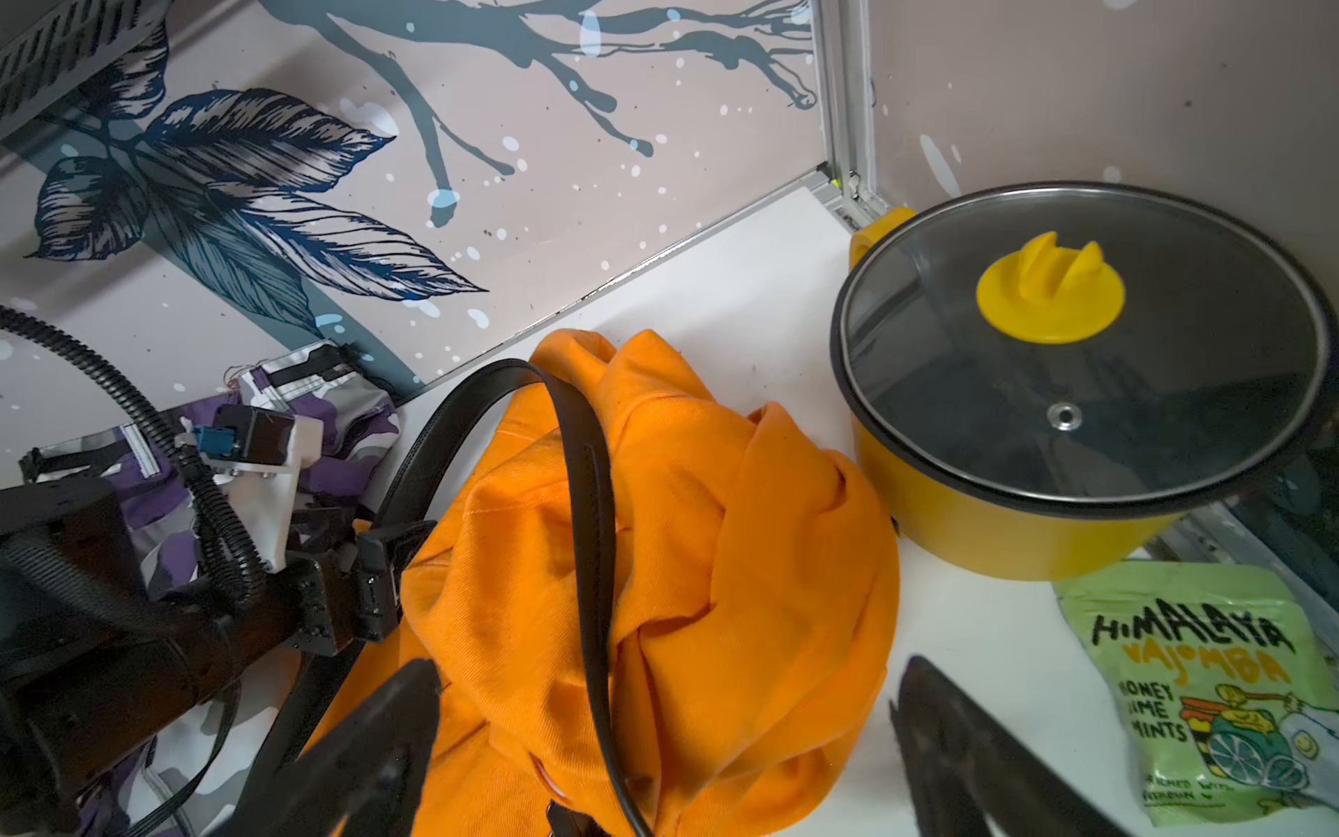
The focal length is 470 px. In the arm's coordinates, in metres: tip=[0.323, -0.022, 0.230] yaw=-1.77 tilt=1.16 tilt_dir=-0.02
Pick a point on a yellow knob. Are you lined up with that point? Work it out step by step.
Yellow knob: pixel (1053, 291)
Going straight down, the gripper lands at: (766, 732)
Error right in the picture ≈ 0.137 m
Error up in the picture ≈ 0.132 m
Picture right, in the arm's axes = (cos(yaw), sin(yaw)) = (cos(-1.77), sin(-1.77)) = (-0.198, -0.980)
Picture up, in the arm's axes = (-sin(yaw), cos(yaw)) = (0.980, -0.198)
Move = error right × picture right + error up × picture up = 0.137 × (-0.198, -0.980) + 0.132 × (0.980, -0.198) = (0.102, -0.160) m
Target = tip + move = (0.323, -0.022) + (0.102, -0.160) = (0.425, -0.182) m
Distance to move = √(0.102² + (-0.160)²) = 0.190 m
Lined up (within 0.02 m)? 0.190 ≥ 0.02, so no
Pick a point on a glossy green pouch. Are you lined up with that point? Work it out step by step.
Glossy green pouch: pixel (1197, 637)
Going straight down, the gripper lands at: (766, 732)
Error right in the picture ≈ 0.182 m
Error up in the picture ≈ 0.040 m
Picture right, in the arm's axes = (cos(yaw), sin(yaw)) = (cos(-1.77), sin(-1.77)) = (-0.198, -0.980)
Picture up, in the arm's axes = (-sin(yaw), cos(yaw)) = (0.980, -0.198)
Move = error right × picture right + error up × picture up = 0.182 × (-0.198, -0.980) + 0.040 × (0.980, -0.198) = (0.003, -0.186) m
Target = tip + move = (0.323, -0.022) + (0.003, -0.186) = (0.326, -0.208) m
Distance to move = √(0.003² + (-0.186)²) = 0.186 m
Lined up (within 0.02 m)? 0.186 ≥ 0.02, so no
